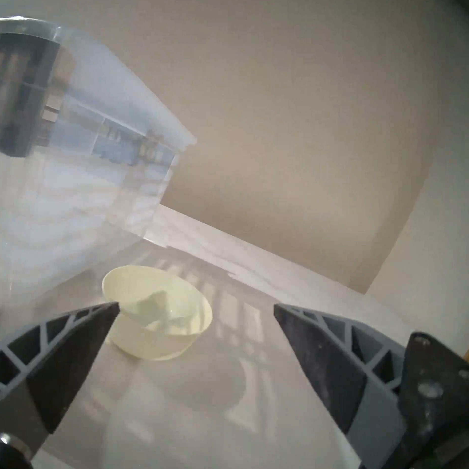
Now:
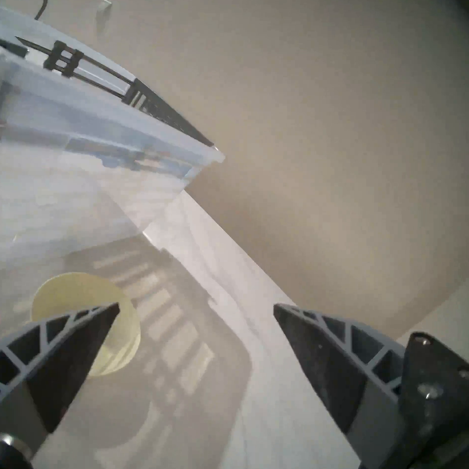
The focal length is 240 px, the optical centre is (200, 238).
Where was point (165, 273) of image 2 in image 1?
[182, 262]
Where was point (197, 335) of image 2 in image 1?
[236, 300]
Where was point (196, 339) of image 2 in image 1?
[238, 302]
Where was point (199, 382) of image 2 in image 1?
[262, 332]
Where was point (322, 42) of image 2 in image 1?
[224, 28]
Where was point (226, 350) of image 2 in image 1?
[265, 304]
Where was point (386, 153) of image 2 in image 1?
[314, 103]
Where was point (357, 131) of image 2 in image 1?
[282, 94]
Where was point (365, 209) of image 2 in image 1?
[316, 156]
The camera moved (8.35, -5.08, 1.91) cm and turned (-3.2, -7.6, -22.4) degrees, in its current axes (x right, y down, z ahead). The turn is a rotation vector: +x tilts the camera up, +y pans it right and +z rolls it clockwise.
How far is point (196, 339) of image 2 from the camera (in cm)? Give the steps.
In image 1: (238, 302)
Lens distortion: small
Corrected for the turn = (238, 302) rotated by (3.2, 7.6, 22.4) degrees = (245, 305)
Parallax in x = 245 - 196 = 49 px
Pixels from centre = 245 - 200 = 45 px
Depth = (focal length * move right - pixels from centre * move ahead) / parallax = (240 * 8.35 - 45 * 1.91) / 49 = (2004 - 85.95) / 49 = 1918.05 / 49 = 39.1 cm
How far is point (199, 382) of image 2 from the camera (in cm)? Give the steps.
In image 1: (262, 332)
Lens distortion: too large to triangulate
Depth by eye ~ 33.4 cm
